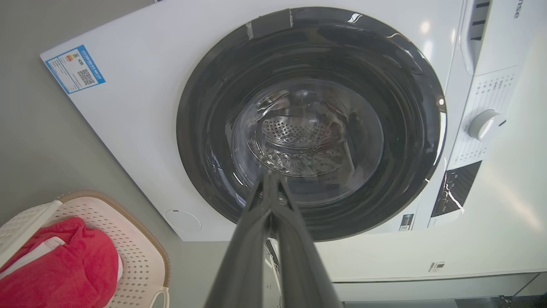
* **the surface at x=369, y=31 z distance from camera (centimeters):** 27
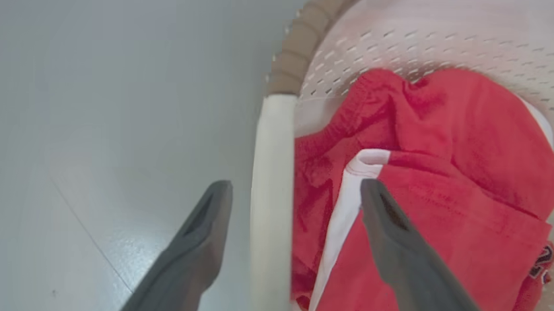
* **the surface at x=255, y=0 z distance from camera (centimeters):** 22
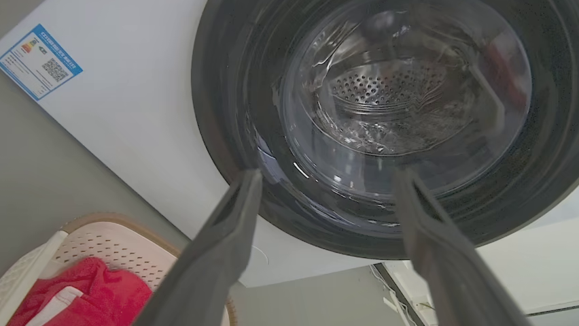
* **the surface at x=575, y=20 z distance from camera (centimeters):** 26
